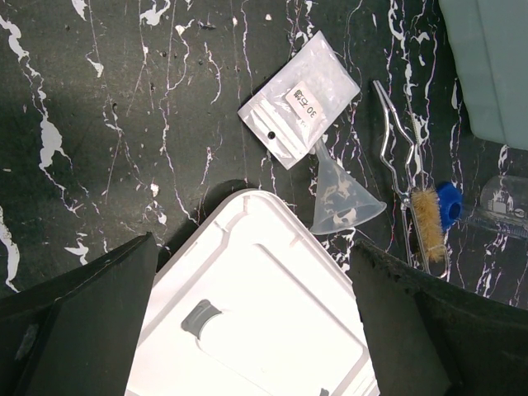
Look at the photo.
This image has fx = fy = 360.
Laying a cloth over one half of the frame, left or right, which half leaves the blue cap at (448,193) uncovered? Left
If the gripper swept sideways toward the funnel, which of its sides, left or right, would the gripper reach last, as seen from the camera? Right
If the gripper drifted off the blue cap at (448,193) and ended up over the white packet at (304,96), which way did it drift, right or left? Left
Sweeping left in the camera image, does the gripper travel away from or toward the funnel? Away from
